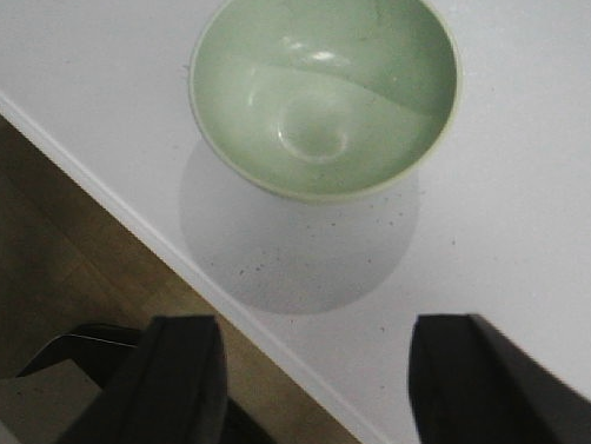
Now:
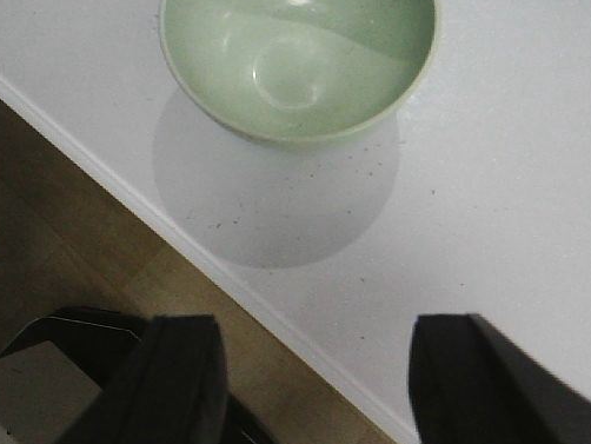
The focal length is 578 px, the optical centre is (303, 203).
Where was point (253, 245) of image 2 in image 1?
[275, 292]
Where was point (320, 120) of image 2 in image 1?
[342, 171]
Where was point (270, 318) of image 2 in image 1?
[290, 366]
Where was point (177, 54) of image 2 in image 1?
[206, 112]
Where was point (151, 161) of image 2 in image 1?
[177, 208]
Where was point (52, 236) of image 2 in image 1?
[74, 252]
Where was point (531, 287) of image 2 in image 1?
[549, 340]
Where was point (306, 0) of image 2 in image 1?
[330, 55]
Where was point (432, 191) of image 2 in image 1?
[451, 241]
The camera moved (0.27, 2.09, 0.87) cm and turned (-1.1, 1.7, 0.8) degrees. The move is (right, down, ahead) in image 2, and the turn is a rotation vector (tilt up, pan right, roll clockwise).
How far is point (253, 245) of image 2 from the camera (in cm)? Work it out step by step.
In image 1: (275, 292)
Lens distortion: small
With the camera's turn undone = (275, 292) rotated by (1.1, -1.7, -0.8) degrees = (259, 281)
Disparity in y = 281 - 245 = 36 px
Pixels from centre = 281 - 203 = 78 px
Depth = (focal length * move down - pixels from centre * move ahead) / disparity = (578 * 2.09 - 78 * 0.87) / 36 = (1208.02 - 67.86) / 36 = 1140.16 / 36 = 31.7 cm
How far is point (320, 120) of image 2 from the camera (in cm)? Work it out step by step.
In image 1: (342, 171)
Lens distortion: small
With the camera's turn undone = (342, 171) rotated by (1.1, -1.7, -0.8) degrees = (324, 159)
Disparity in y = 159 - 120 = 39 px
Pixels from centre = 159 - 203 = -44 px
Depth = (focal length * move down - pixels from centre * move ahead) / disparity = (578 * 2.09 - (-44) * 0.87) / 39 = (1208.02 - (-38.28)) / 39 = 1246.3 / 39 = 32.0 cm
